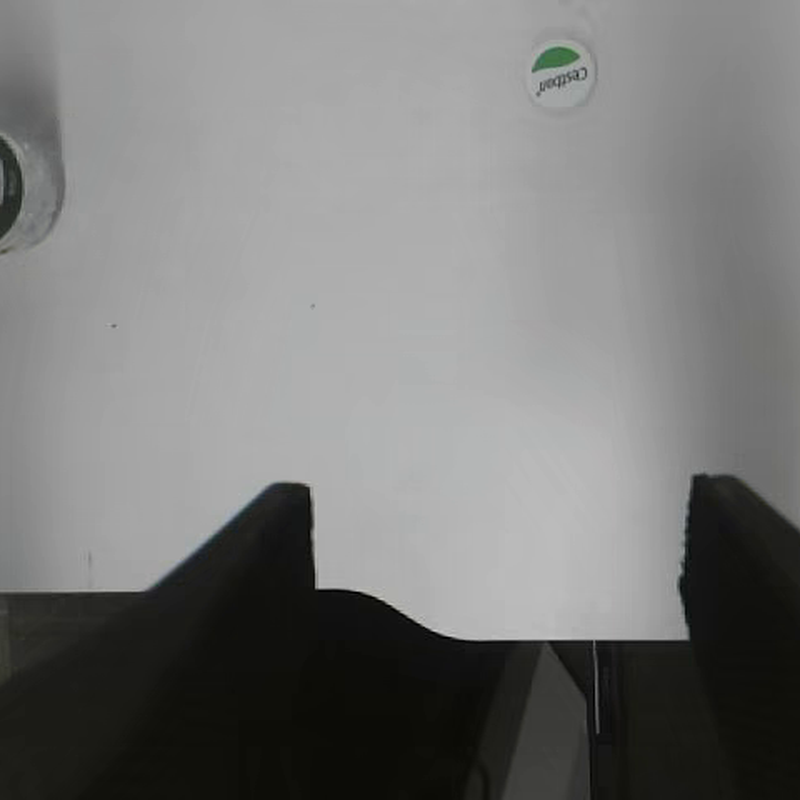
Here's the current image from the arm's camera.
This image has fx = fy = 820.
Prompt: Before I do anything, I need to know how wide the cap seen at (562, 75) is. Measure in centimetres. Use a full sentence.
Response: Side to side, the width of the cap seen at (562, 75) is about 2.9 cm.

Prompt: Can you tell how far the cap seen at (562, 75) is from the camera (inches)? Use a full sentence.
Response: The z-distance from the camera to the cap seen at (562, 75) is 13.9 in.

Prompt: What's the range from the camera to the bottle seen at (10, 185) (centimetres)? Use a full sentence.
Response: The bottle seen at (10, 185) has a depth from the camera of 35.7 cm.

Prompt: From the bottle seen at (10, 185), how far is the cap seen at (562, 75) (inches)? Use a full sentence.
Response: In the real scene, the bottle seen at (10, 185) and the cap seen at (562, 75) are separated by 9.6 in, point to point.

